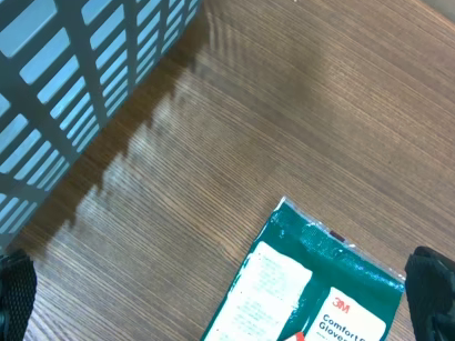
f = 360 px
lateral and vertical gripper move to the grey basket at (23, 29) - 0.071 m to the left, 0.052 m up
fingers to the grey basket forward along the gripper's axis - 0.061 m
